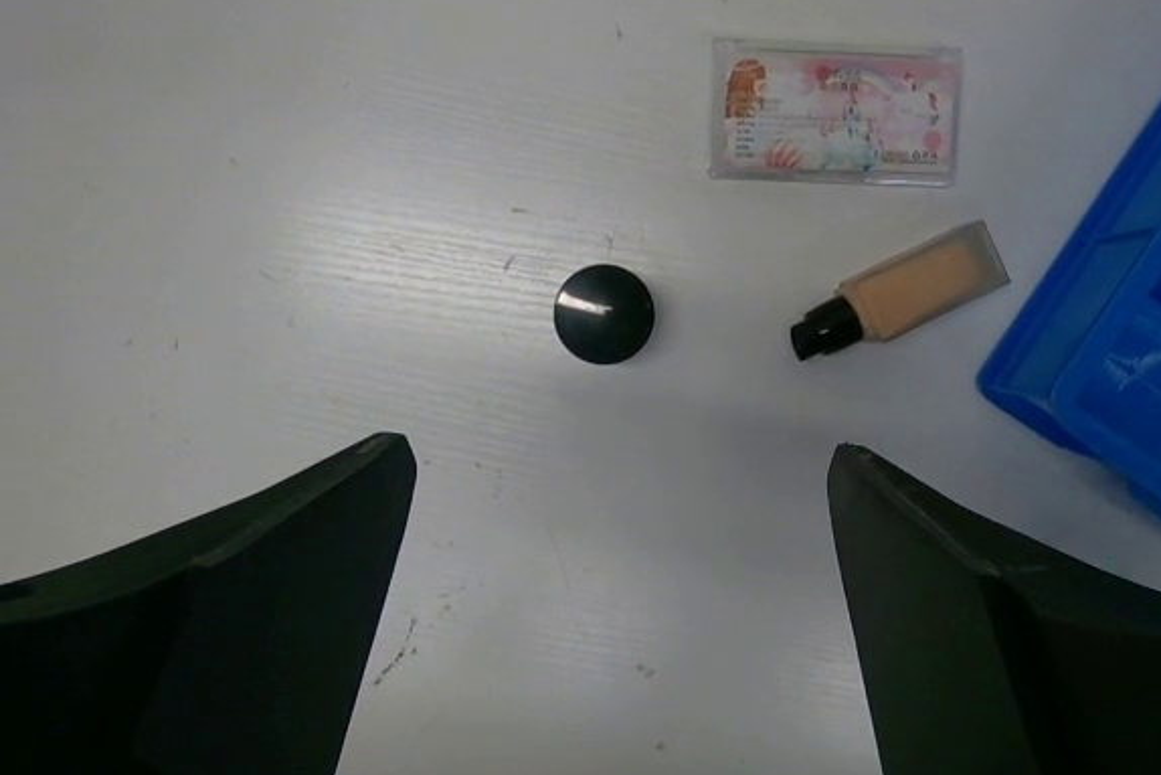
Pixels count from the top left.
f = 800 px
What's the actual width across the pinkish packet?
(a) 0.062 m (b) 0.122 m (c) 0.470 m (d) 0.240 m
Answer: (a)
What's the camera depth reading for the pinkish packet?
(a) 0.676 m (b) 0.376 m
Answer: (b)
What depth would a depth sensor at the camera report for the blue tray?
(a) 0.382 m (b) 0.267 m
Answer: (a)
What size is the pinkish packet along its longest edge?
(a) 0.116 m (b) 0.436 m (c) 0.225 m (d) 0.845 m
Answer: (a)
